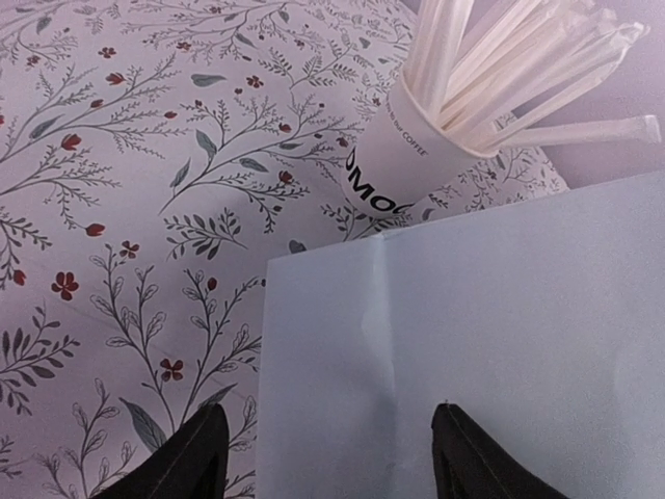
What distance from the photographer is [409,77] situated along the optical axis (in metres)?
0.197

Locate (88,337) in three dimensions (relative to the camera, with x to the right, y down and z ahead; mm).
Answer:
(-132, 51, 159)

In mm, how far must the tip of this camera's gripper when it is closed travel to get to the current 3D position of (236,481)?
116

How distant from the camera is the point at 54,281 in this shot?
0.527 ft

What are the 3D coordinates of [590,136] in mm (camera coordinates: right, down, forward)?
(141, -58, 150)

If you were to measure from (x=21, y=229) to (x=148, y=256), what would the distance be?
0.288ft

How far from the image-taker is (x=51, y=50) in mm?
213

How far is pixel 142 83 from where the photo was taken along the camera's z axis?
243mm

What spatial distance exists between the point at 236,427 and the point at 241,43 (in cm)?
34.3

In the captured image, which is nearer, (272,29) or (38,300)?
(38,300)

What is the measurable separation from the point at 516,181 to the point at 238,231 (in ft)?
1.338

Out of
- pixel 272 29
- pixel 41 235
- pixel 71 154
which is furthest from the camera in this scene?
pixel 272 29

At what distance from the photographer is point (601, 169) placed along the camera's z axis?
1.852ft

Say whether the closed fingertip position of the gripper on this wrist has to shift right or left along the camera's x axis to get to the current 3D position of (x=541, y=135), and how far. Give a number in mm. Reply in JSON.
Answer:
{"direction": "right", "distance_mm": 127}

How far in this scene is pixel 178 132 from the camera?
24.1cm

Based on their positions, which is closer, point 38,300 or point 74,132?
point 38,300

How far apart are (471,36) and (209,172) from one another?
21.0 centimetres

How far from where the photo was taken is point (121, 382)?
0.158m

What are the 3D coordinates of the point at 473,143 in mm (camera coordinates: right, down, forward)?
(90, -63, 204)

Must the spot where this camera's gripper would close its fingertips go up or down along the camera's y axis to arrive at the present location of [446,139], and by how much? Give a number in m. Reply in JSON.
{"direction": "up", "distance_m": 0.114}

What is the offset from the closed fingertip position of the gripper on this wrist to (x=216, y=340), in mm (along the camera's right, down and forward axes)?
(-66, 4, 100)

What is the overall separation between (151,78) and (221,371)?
23.8 cm

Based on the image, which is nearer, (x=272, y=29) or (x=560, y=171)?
(x=272, y=29)

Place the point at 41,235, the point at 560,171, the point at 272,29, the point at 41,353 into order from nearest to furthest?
the point at 41,353 < the point at 41,235 < the point at 272,29 < the point at 560,171

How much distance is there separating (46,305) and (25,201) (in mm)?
72

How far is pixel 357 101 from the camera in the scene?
1.168 ft

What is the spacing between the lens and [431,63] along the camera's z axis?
0.168 meters
